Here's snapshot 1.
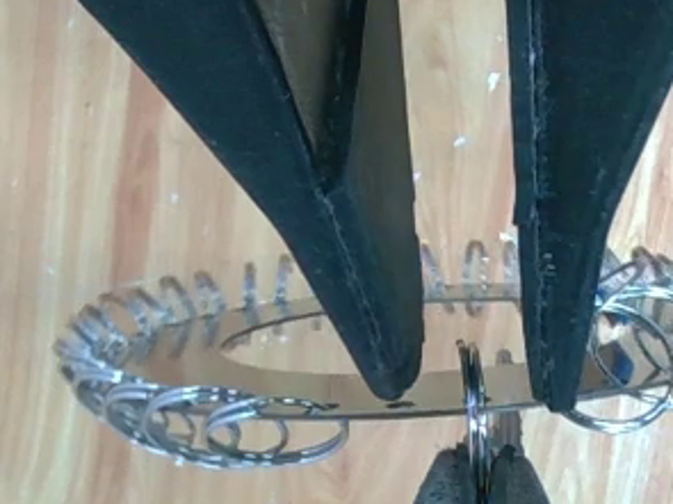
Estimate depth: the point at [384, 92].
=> 13.1 cm.
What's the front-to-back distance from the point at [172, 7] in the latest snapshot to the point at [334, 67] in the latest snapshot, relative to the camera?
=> 2.2 cm, approximately.
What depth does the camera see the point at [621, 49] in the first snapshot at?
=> Approximately 8.7 cm.
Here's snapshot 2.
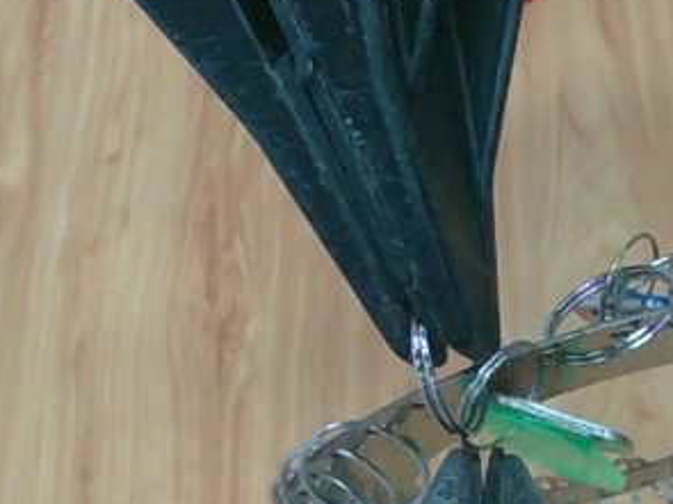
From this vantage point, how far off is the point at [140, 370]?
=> Close to 52.0 cm.
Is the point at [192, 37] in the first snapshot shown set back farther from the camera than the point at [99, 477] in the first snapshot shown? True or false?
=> False
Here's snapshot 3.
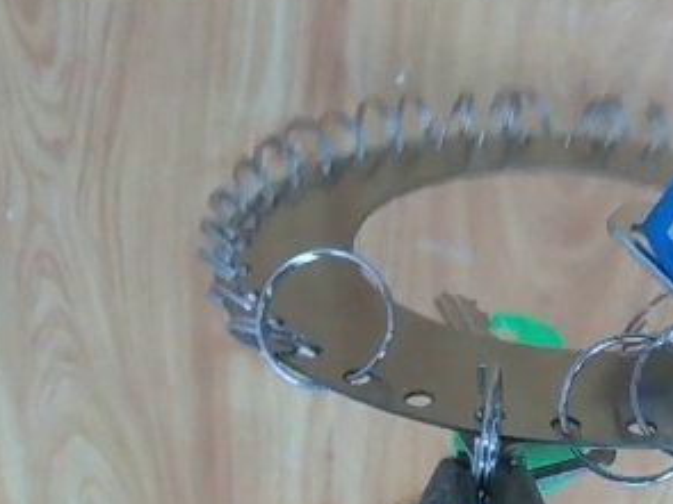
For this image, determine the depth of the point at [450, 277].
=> It's 40.2 cm away.
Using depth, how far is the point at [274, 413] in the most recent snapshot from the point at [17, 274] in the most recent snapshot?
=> 12.8 cm
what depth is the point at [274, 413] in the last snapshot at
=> Around 46.5 cm.
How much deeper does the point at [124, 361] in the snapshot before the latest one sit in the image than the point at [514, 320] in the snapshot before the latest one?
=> The point at [124, 361] in the snapshot before the latest one is 9.2 cm farther back.
